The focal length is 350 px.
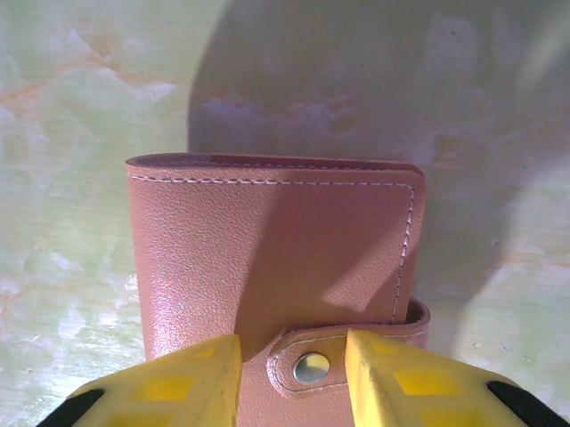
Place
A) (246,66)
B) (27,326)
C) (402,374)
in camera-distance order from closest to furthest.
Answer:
(402,374)
(246,66)
(27,326)

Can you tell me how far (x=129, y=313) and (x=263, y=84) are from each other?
0.284 feet

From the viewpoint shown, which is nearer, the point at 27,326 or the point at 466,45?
the point at 466,45

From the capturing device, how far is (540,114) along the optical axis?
0.294 feet

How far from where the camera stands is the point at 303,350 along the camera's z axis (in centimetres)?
8.9

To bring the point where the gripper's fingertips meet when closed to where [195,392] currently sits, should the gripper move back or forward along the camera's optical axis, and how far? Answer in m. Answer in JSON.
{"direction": "back", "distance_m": 0.030}

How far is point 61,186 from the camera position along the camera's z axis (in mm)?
105

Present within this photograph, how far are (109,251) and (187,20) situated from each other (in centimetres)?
7.3

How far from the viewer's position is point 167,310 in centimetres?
8.8

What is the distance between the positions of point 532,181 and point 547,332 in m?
0.051

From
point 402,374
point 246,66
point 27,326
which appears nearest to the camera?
point 402,374

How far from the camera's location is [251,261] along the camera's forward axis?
0.084 meters

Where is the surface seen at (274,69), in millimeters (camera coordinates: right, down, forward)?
(-3, -38, 91)

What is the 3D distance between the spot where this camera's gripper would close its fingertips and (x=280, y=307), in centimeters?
1.4

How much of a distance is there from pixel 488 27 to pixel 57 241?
0.452 feet

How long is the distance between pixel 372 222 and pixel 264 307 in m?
0.034

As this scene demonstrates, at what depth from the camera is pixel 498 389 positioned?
0.061 meters

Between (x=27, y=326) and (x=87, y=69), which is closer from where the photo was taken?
(x=87, y=69)

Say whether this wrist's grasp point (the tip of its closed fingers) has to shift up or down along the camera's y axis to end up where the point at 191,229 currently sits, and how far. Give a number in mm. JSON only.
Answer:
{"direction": "up", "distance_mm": 33}

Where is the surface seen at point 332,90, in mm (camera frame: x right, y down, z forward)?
(12, -33, 91)

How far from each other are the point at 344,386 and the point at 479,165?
0.234 feet

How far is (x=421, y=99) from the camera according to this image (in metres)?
0.091

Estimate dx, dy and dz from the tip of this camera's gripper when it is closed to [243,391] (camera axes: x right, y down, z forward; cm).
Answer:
(-1.4, 1.3, 0.2)

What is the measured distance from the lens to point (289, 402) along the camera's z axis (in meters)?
0.097

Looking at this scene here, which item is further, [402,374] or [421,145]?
[421,145]

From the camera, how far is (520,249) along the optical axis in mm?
101

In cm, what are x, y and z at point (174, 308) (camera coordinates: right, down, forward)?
(-2.9, 2.4, 8.8)
